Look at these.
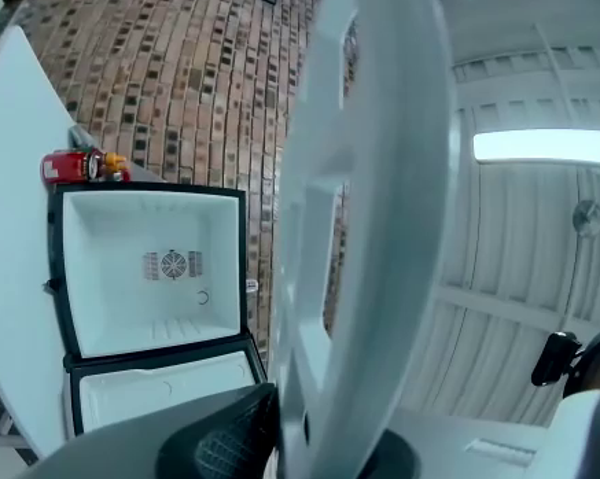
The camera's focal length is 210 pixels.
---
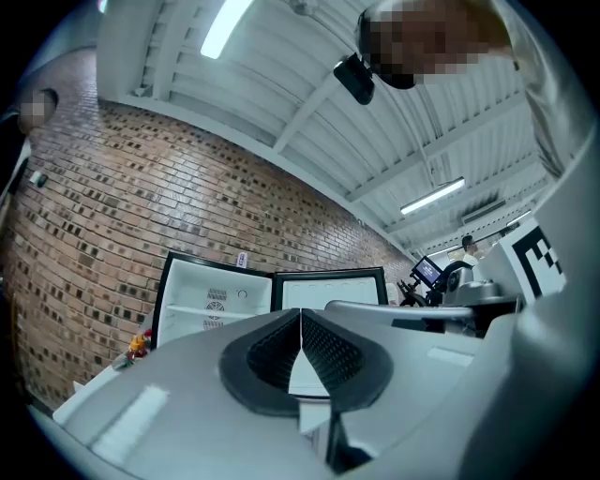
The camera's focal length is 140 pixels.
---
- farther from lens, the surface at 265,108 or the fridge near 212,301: the surface at 265,108
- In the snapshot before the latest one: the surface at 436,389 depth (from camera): 55.6 inches
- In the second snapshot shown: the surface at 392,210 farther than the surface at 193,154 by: 73.9 inches
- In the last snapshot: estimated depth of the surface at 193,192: 31.5 inches
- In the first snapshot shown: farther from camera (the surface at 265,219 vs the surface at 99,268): the surface at 265,219
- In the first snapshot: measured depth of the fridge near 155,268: 21.9 inches
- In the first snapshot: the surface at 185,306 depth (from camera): 23.9 inches
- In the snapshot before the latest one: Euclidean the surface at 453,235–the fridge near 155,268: 78.8 inches
